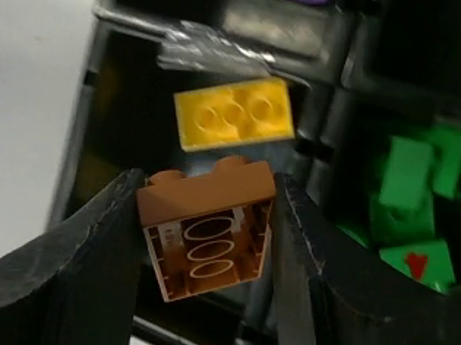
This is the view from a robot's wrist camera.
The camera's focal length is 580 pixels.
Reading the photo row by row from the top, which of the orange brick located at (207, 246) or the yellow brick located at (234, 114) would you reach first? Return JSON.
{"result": "the yellow brick"}
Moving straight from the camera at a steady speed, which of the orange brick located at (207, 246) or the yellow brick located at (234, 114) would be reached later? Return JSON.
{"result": "the yellow brick"}
